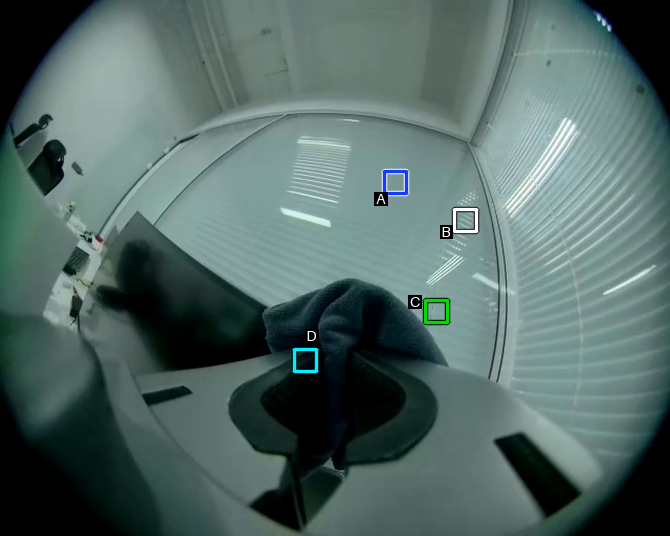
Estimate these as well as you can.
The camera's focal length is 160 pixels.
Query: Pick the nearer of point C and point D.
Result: Point D
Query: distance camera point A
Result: 462 mm
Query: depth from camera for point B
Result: 384 mm
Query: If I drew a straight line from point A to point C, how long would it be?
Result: 405 mm
